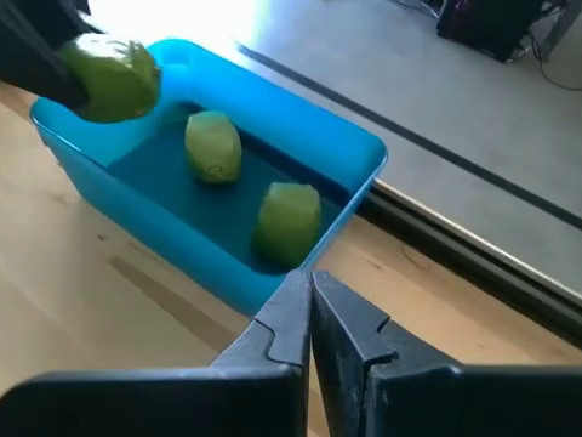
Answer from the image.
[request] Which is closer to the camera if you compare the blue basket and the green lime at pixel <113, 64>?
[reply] Should be the green lime.
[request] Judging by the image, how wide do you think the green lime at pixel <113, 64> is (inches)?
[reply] Probably around 1.5 inches.
